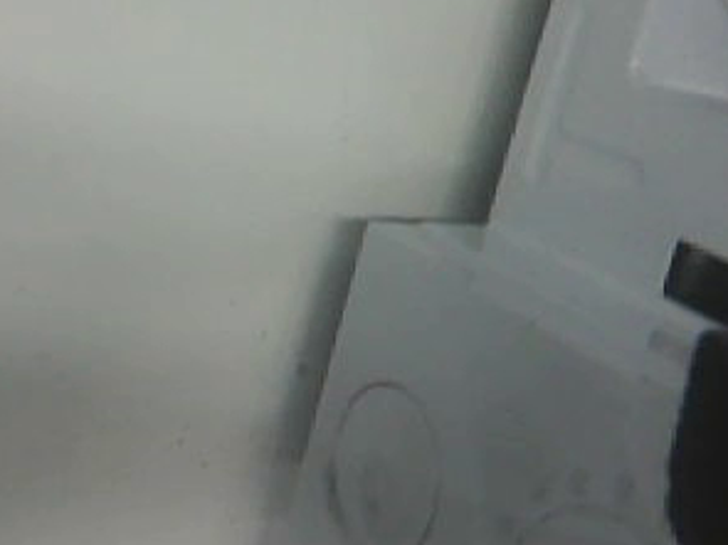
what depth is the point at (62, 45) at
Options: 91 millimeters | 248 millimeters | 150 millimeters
248 millimeters

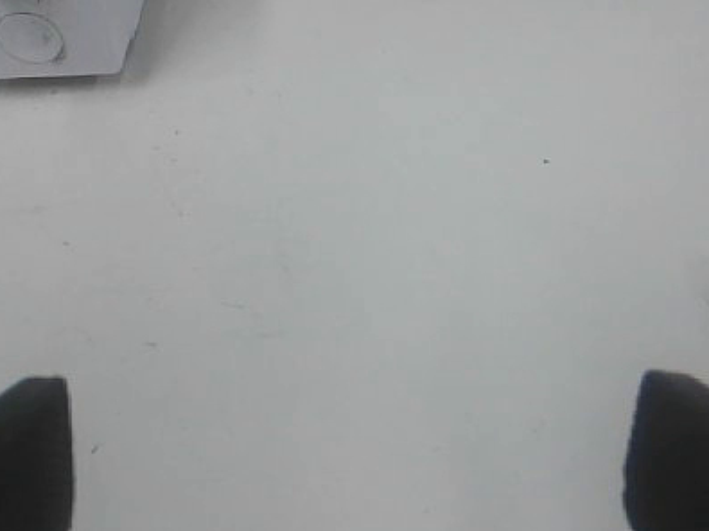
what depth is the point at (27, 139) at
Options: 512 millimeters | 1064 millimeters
512 millimeters

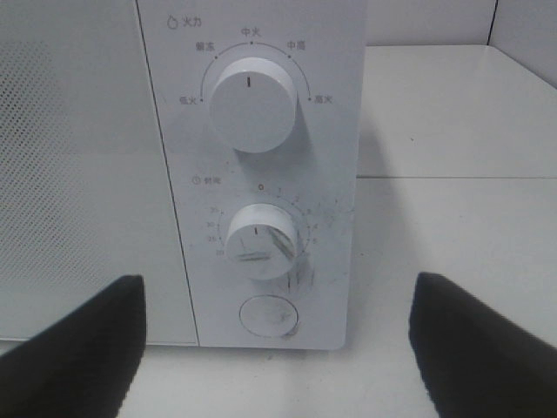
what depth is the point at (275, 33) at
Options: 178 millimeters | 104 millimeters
178 millimeters

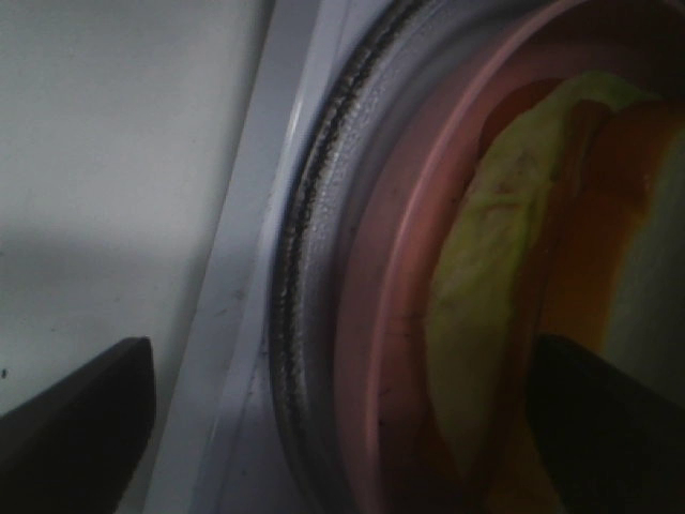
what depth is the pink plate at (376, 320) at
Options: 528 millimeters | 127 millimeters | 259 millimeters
127 millimeters

